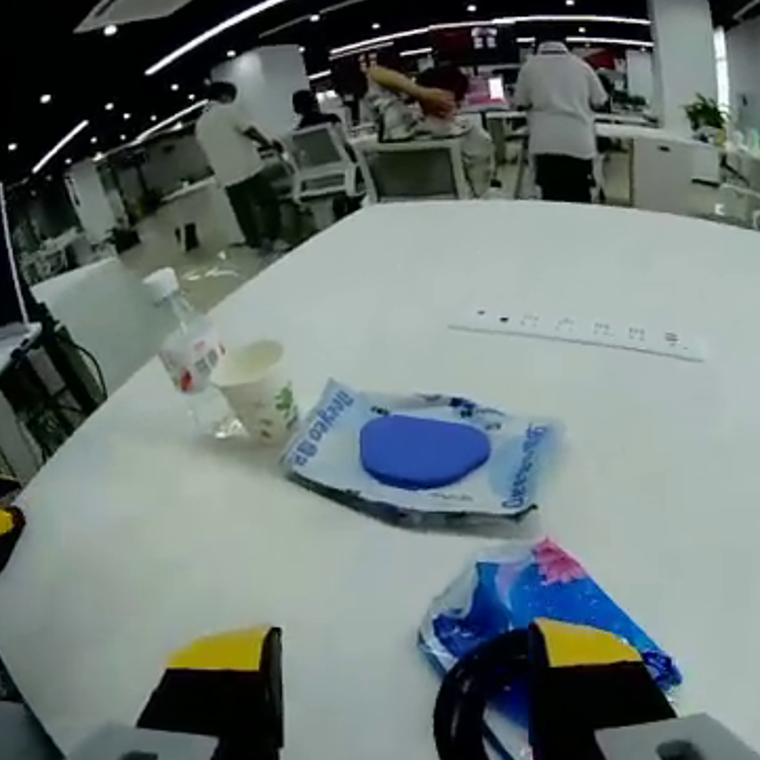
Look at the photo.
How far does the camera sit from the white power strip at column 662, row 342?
0.42 metres
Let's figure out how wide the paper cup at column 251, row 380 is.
0.06 metres
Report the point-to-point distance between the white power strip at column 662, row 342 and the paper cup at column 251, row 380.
0.42 metres
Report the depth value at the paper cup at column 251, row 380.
0.35 metres
